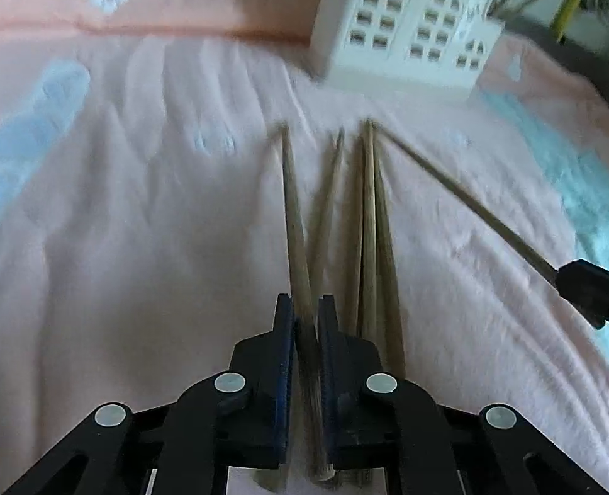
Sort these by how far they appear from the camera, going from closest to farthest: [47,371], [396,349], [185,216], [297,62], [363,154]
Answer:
[47,371] < [396,349] < [185,216] < [363,154] < [297,62]

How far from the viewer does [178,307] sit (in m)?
0.16

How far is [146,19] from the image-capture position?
327 millimetres

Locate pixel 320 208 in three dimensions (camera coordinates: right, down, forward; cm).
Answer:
(0.9, -2.3, 22.6)

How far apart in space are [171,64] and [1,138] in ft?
0.53

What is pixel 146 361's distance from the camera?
14.4 cm

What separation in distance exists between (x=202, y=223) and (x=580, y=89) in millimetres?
674

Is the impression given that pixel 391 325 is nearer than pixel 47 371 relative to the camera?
No

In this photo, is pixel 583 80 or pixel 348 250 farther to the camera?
pixel 583 80

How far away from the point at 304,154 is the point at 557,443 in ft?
0.78

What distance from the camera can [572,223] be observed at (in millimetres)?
289

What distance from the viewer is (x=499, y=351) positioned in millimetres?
187

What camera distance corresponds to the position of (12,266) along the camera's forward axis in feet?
0.49

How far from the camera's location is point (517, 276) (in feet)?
0.74

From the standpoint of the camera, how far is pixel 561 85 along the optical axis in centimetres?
50.4

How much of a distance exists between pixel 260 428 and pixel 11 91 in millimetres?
326

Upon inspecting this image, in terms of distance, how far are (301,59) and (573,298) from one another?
1.077 feet

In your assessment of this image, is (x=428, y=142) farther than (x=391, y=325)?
Yes

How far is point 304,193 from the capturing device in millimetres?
231

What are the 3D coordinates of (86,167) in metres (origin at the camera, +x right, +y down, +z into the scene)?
(-0.131, -0.045, 0.202)

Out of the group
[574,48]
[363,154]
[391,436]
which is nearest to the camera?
[391,436]

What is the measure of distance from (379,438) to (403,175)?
0.737ft

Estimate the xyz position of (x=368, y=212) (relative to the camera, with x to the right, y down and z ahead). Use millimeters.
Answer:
(38, -20, 226)
